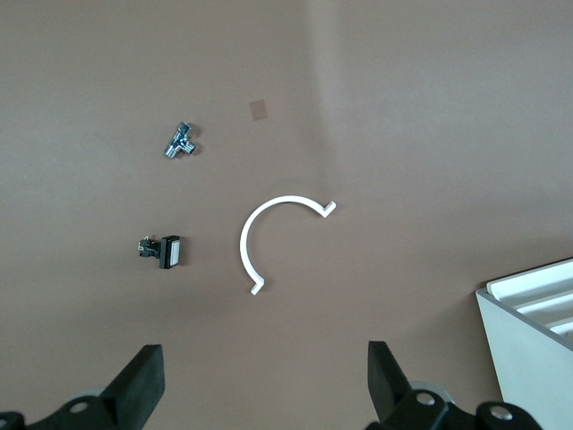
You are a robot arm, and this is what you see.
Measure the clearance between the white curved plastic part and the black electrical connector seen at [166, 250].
0.100m
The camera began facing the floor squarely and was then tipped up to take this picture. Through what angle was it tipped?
7 deg
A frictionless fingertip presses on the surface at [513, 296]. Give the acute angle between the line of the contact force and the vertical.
5 deg
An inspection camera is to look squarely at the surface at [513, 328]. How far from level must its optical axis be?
4 deg
